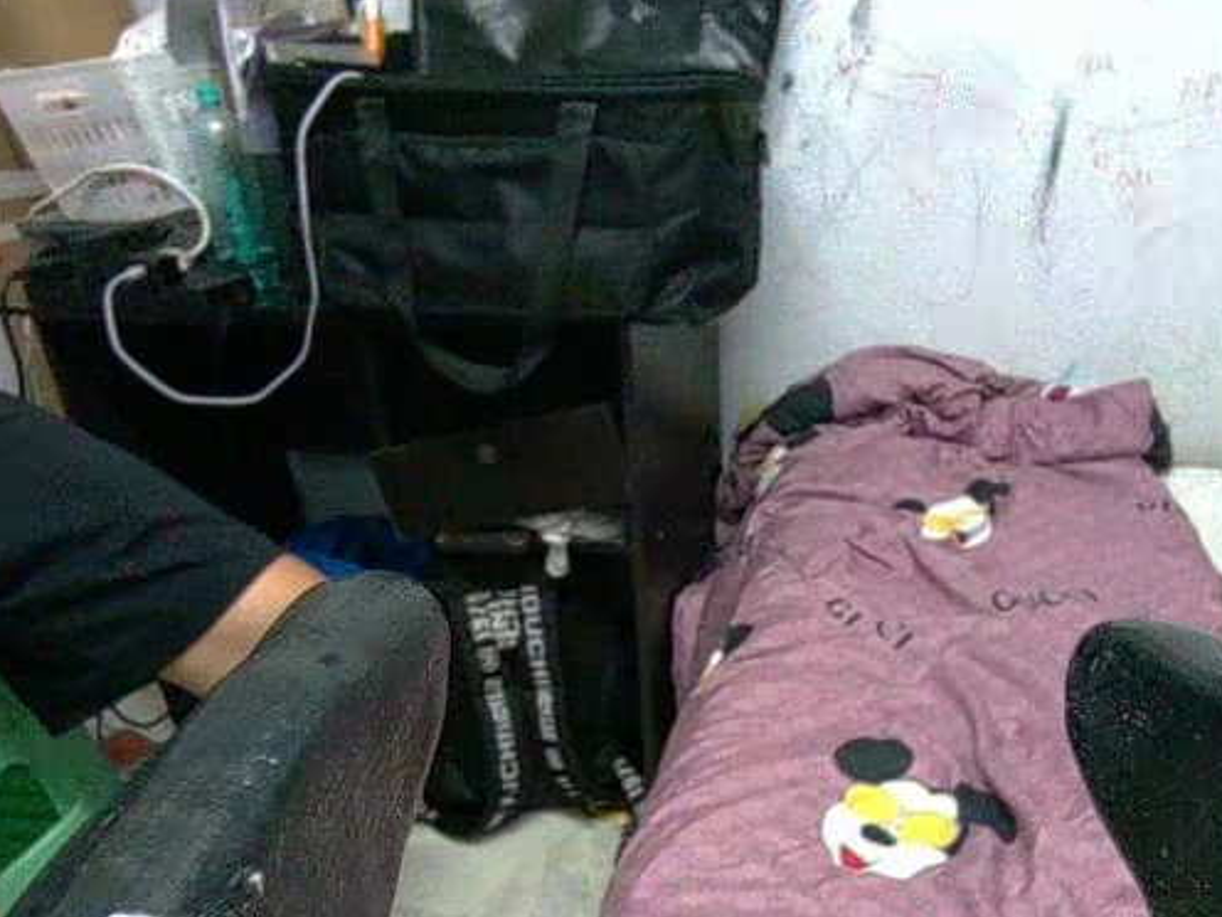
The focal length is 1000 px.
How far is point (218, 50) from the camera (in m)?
1.131
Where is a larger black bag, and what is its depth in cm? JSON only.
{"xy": [555, 176], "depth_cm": 87.2}
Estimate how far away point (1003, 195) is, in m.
1.172
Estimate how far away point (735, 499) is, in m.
1.296
